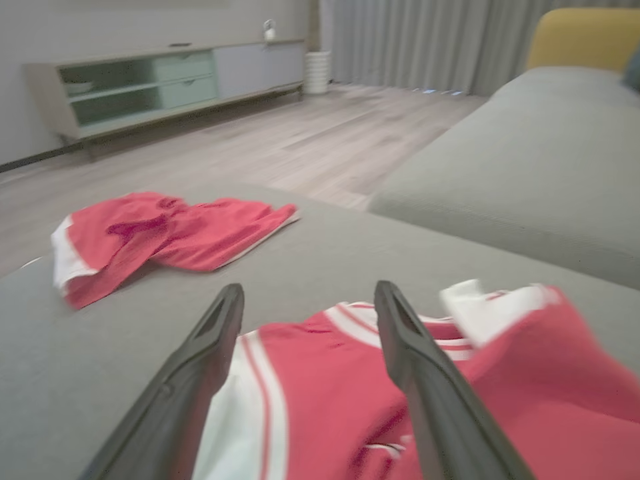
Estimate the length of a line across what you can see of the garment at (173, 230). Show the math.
Real size ≈ 24.9 cm
Edges: (55, 265), (267, 204)
Apparent size = √((267 − 55)² + (265 − 204)²) = 221 px
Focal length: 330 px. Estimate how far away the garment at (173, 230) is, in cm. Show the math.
Distance = focal length × real size / apparent size = 330 × 24.9 / 221 = 37.2 cm
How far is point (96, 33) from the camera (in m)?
1.92
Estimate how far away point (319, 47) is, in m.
3.18
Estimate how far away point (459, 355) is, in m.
0.22
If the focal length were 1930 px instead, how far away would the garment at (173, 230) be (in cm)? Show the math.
Distance = focal length × real size / apparent size = 1930 × 24.9 / 221 = 217.5 cm
